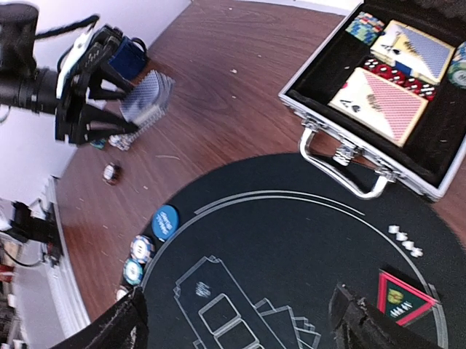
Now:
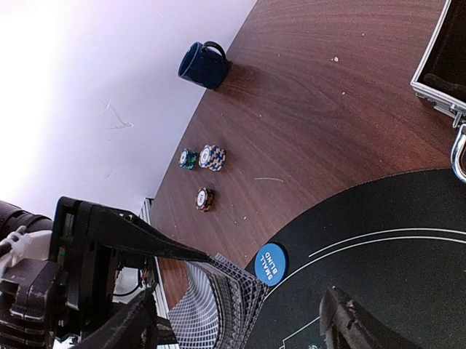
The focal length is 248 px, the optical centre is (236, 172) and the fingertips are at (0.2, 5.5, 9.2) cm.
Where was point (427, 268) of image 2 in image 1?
[281, 218]
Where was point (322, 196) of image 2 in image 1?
[207, 169]
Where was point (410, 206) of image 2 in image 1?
[269, 176]
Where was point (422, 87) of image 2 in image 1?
[287, 98]
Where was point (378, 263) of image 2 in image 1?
[246, 216]
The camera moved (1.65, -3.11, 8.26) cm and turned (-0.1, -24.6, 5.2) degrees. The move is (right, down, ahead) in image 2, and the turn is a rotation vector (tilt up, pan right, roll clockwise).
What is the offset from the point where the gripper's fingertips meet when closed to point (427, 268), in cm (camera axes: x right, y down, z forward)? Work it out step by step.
Match in image 1: (281, 218)
Lens distortion: too large to triangulate
Estimated depth ≈ 13.3 cm
Right of the camera ≈ 13.9 cm
Down from the camera ≈ 7.0 cm
From the fingertips = (right, down, depth) - fingertips = (13.9, 7.0, 13.3) - (0.2, 5.5, 9.2) = (13.7, 1.5, 4.1) cm
Would closing now pinch that exact spot? no
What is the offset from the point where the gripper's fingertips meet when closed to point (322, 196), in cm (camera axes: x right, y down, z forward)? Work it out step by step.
Match in image 1: (207, 169)
Lens distortion: small
Without the rotation = (207, 169) rotated by (0.1, 24.6, -5.2) degrees = (316, 166)
Parallax in y = 166 - 196 = -30 px
Pixels from centre = 166 - 172 = -6 px
Depth = (focal length × move down - pixels from centre × move ahead) / parallax = (248 × (-3.11) - (-6) × 8.26) / (-30) = (-771.28 - (-49.56)) / (-30) = -721.72 / (-30) = 24.1 cm
Right of the camera ≈ 8.7 cm
Down from the camera ≈ 2.5 cm
From the fingertips = (right, down, depth) - fingertips = (8.7, 2.5, 24.1) - (0.2, 5.5, 9.2) = (8.5, -3.0, 14.9) cm
Would closing now pinch that exact spot? no
